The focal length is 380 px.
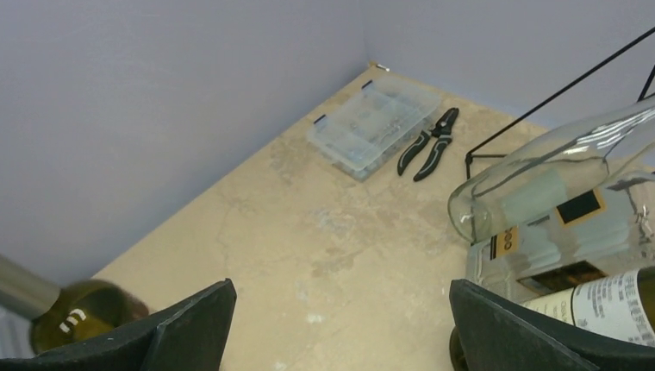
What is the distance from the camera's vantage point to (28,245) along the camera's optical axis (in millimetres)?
557

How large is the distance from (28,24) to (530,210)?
0.616 metres

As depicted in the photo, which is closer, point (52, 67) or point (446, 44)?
point (52, 67)

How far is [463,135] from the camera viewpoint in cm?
60.6

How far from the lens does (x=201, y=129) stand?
65.4 centimetres

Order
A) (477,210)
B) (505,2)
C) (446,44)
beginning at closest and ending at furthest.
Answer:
(477,210)
(505,2)
(446,44)

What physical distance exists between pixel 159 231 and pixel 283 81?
0.345 m

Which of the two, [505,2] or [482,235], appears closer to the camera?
[482,235]

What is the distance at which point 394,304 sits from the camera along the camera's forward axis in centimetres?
44.9

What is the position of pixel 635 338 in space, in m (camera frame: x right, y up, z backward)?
(0.197, -0.098, -0.224)

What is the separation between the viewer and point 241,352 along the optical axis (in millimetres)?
458

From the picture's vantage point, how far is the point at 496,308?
0.327 feet

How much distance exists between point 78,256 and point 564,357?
2.306 feet

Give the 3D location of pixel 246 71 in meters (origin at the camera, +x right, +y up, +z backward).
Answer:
(-0.139, 0.198, -0.661)

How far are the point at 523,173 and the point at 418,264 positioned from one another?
0.170 metres

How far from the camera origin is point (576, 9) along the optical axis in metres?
0.458

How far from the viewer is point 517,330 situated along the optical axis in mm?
87

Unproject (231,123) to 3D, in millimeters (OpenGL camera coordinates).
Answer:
(-172, 111, -686)

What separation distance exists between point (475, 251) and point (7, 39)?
590 mm

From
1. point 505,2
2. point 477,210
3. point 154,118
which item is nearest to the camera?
point 477,210

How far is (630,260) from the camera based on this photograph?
268mm

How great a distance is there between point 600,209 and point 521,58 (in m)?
0.344
